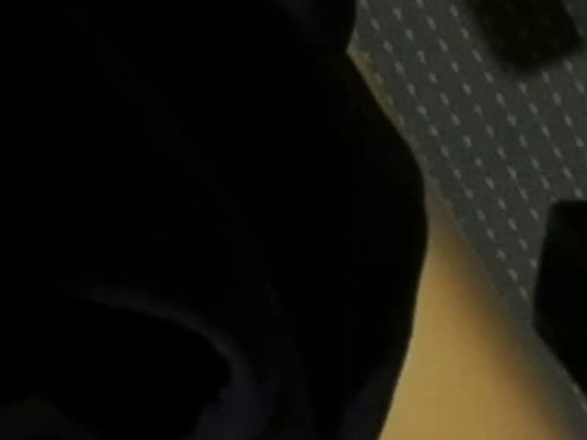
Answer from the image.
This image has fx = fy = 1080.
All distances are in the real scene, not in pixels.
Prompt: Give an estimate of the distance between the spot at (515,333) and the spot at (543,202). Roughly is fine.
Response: roughly 0.4 m

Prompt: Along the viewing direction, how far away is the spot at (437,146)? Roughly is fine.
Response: roughly 1.3 m

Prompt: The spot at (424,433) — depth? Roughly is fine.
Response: roughly 0.9 m

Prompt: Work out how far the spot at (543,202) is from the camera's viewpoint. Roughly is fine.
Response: roughly 1.3 m

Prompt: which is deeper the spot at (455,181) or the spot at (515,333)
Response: the spot at (455,181)

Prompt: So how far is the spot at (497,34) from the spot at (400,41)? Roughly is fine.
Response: roughly 0.1 m

